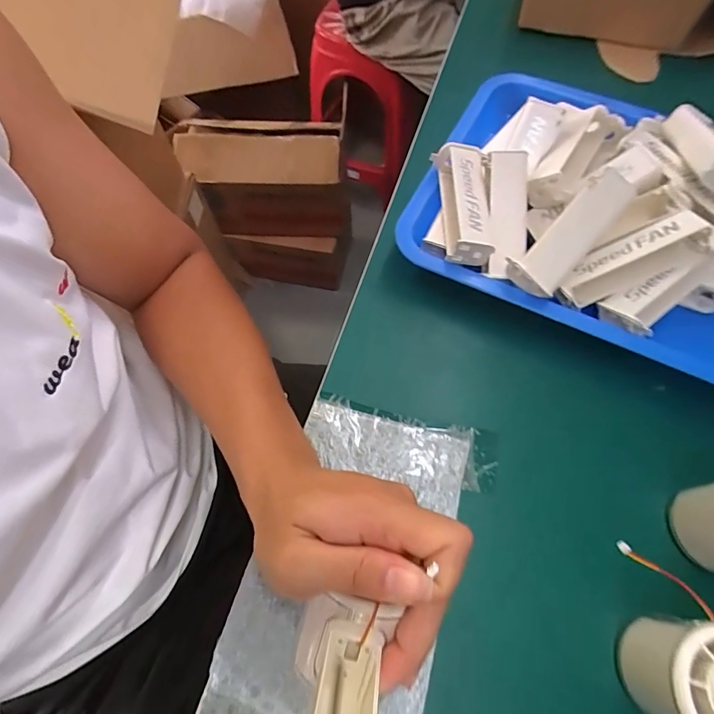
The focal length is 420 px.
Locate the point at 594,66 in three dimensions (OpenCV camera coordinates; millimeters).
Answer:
(277, -339, 494)

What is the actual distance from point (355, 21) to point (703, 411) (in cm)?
97.7

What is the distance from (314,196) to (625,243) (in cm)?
83.7

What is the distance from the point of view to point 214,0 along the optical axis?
3.928 ft

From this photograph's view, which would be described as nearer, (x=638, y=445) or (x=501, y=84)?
(x=638, y=445)

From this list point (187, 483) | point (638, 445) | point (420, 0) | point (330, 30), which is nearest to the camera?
point (638, 445)

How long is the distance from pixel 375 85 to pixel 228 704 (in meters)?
1.174

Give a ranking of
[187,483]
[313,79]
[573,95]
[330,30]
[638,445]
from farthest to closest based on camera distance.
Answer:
[313,79] → [330,30] → [573,95] → [187,483] → [638,445]

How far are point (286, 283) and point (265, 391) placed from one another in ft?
3.337

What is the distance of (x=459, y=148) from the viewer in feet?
1.178

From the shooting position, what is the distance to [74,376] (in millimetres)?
226

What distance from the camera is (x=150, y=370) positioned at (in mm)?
356

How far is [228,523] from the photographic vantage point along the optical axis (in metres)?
0.401

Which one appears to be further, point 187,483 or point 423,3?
point 423,3

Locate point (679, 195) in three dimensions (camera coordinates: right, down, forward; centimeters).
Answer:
(24.2, -12.1, 31.7)

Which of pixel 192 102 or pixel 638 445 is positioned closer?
pixel 638 445

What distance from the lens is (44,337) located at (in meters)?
0.206

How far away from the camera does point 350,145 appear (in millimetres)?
1363

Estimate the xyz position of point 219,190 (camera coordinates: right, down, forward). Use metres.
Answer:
(-0.325, -0.395, 0.999)

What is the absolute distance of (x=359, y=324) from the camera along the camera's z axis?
399mm

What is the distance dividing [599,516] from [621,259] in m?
0.186

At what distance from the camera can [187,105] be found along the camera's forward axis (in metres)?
1.168

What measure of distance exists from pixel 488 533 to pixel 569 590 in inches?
2.35
